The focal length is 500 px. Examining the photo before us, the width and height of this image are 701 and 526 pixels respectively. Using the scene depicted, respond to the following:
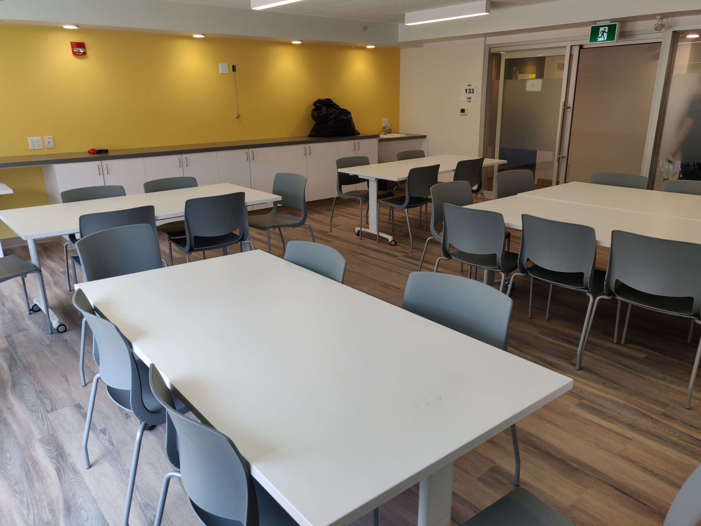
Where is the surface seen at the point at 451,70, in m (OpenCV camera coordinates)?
(1.49, -2.84, 7.35)

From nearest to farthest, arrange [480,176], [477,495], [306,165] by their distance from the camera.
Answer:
1. [477,495]
2. [480,176]
3. [306,165]

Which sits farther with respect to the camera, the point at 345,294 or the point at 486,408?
the point at 345,294

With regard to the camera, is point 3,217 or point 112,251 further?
point 3,217

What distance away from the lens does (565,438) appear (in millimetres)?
2232

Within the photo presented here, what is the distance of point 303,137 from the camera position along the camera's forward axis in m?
7.04

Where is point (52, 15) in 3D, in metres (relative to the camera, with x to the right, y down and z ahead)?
(-2.79, -2.31, 4.66)

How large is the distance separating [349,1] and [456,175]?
226 cm

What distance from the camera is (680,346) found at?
9.91 feet

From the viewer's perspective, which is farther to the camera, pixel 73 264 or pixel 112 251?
pixel 73 264

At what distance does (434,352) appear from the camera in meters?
1.51

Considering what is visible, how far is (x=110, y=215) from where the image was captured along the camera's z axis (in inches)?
122

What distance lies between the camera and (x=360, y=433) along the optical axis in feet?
3.77

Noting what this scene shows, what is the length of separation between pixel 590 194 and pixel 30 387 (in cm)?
399

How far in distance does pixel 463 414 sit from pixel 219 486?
0.60 meters

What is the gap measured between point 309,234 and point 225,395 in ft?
14.4

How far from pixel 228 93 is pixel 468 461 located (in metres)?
5.69

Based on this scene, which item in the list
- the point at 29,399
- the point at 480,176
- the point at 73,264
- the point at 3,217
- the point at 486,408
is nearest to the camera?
the point at 486,408

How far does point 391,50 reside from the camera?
314 inches

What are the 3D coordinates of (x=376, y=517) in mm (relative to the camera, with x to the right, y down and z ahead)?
(83, 811, 1588)

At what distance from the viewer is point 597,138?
6.13m

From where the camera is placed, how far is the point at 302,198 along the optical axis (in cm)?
434

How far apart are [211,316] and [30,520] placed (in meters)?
1.02
